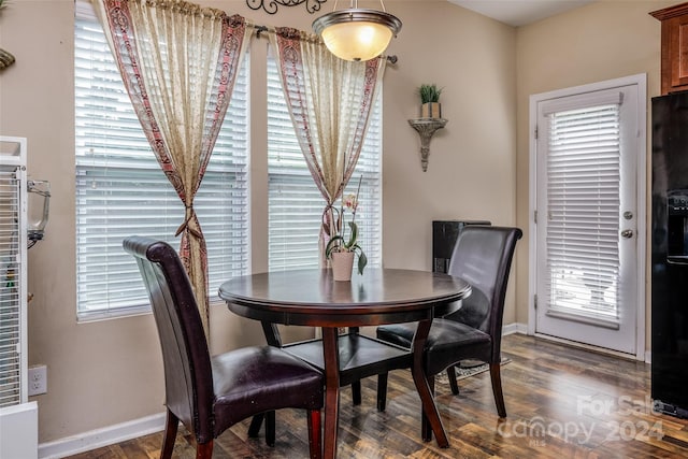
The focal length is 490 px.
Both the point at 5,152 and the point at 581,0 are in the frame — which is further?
the point at 581,0

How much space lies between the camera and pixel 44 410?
7.32 ft

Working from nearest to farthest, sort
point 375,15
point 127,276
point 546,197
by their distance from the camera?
point 375,15
point 127,276
point 546,197

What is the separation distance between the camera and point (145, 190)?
2.53 metres

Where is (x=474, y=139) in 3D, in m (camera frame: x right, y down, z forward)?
(1.11, -0.77, 4.14)

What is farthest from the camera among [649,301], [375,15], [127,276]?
[649,301]

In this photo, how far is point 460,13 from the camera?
398cm

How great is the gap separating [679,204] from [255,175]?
7.62 feet

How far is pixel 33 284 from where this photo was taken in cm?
221

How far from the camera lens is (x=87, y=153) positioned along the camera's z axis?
237 centimetres

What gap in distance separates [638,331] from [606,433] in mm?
1517

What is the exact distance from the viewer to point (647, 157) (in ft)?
11.6

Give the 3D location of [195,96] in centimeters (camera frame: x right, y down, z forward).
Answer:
(-79, -71, 257)

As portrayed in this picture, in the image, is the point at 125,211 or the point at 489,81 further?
the point at 489,81

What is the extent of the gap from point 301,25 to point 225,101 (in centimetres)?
79

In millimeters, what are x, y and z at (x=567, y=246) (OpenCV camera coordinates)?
(1869, 144, 4066)

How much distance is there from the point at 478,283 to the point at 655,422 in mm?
1142

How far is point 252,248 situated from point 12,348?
1269 mm

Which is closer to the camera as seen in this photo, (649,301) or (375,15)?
(375,15)

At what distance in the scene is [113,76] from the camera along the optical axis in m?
2.41

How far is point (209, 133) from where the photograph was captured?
8.65ft

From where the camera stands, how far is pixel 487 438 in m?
2.37

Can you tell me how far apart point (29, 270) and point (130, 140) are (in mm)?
776
